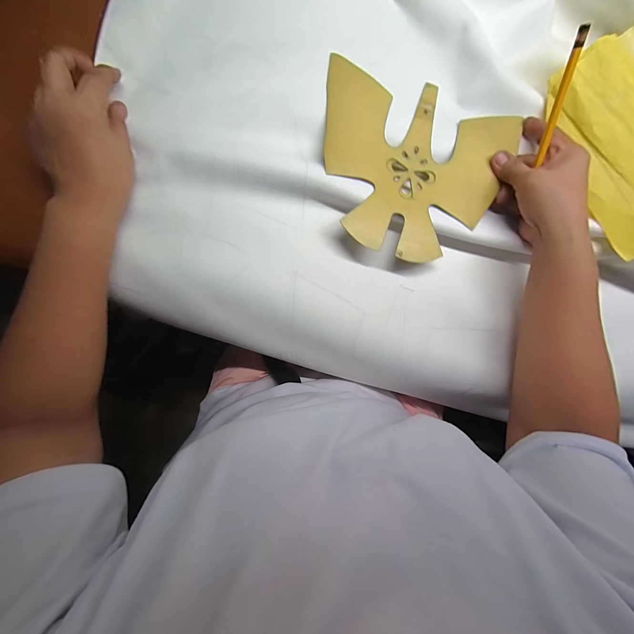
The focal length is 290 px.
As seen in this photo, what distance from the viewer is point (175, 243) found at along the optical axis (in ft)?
1.020

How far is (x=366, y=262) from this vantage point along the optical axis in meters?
0.342

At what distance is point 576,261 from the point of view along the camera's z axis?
279mm

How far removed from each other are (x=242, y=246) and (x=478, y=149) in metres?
0.288

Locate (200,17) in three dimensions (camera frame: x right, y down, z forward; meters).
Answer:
(-0.124, -0.317, 0.310)

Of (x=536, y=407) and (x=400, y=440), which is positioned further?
(x=536, y=407)

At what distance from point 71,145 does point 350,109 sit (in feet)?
0.884

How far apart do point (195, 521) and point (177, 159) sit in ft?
1.059

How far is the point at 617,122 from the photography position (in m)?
0.300

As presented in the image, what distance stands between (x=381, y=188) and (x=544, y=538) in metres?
0.324

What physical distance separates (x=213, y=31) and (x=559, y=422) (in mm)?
556

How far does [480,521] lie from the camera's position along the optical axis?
20.2 centimetres

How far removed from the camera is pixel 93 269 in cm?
27.6

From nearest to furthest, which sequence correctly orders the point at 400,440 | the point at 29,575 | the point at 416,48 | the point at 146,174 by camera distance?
the point at 29,575
the point at 400,440
the point at 146,174
the point at 416,48

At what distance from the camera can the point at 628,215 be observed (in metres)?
0.312

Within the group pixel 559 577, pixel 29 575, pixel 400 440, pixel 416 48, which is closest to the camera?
pixel 29 575

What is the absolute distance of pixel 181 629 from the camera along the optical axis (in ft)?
0.424

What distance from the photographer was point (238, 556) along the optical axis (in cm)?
16.1

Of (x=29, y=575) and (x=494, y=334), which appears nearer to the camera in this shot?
(x=29, y=575)

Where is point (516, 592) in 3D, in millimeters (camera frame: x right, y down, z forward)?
(115, 159, 169)

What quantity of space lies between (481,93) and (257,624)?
49.9cm

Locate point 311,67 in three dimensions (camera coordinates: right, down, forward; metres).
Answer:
(-0.006, -0.279, 0.327)

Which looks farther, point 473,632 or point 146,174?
point 146,174
